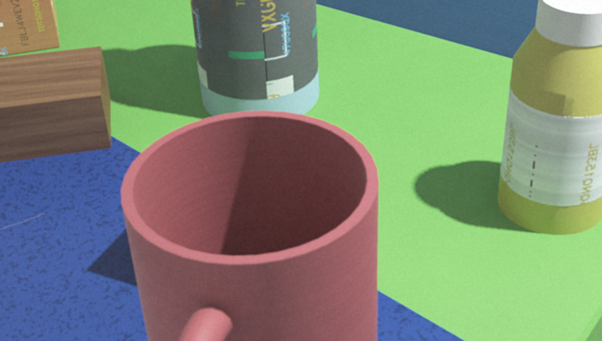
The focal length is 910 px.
1. Would the point at (24, 136) be farther from the viewpoint than the point at (354, 42)?
(A) No
(B) Yes
(A)
2. Give the 3D distance separating the point at (533, 11) and the point at (24, 136).
(A) 26 cm
(B) 37 cm
(C) 77 cm
(D) 53 cm
(B)
3. Give me the range from the camera to the point at (533, 11).
(A) 16 cm
(B) 63 cm
(C) 31 cm
(B)
